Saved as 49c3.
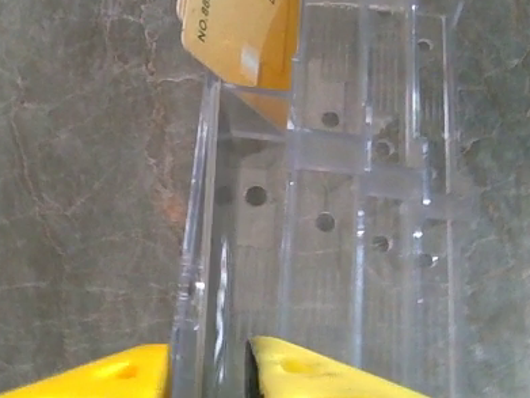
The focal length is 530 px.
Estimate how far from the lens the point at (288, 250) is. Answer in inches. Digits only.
8.6
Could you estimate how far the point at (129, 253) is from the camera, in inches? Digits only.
8.4
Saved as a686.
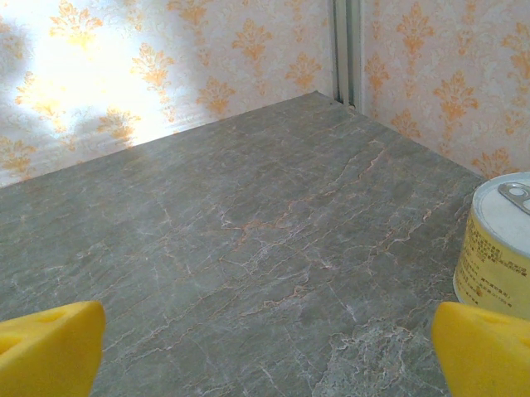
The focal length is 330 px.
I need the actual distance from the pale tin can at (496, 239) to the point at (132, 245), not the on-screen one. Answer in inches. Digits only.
10.6
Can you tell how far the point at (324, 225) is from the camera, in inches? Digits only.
10.6
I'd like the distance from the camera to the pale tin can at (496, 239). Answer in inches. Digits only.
6.0
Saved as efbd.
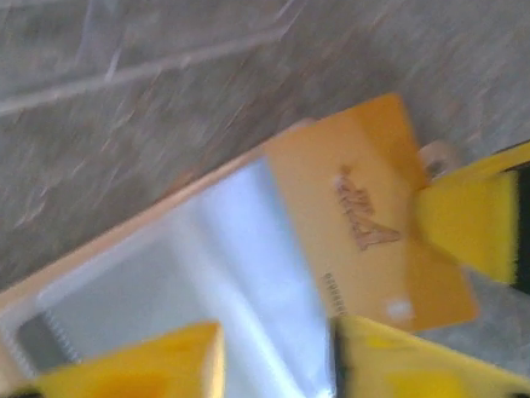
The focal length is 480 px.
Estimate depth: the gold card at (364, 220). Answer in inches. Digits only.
6.9
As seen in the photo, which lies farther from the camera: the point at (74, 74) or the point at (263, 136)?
point at (263, 136)
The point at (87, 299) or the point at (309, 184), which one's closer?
point at (87, 299)
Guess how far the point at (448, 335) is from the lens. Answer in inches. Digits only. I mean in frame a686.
3.4
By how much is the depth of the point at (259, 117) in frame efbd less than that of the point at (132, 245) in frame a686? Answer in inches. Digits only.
3.0
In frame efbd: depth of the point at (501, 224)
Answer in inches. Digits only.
5.4
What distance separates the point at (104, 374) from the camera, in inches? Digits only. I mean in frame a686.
7.7
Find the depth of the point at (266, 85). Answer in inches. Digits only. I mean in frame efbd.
8.7
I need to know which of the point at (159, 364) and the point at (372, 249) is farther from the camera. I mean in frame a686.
point at (372, 249)
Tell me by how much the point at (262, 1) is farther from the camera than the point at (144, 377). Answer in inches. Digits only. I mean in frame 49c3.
2.8
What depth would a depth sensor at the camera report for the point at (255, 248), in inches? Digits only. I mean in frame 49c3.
8.6
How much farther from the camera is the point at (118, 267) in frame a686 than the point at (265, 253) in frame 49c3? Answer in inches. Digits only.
2.1
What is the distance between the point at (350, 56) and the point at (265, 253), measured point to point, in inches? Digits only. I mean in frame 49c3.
3.9
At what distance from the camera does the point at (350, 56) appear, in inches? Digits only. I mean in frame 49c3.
9.7
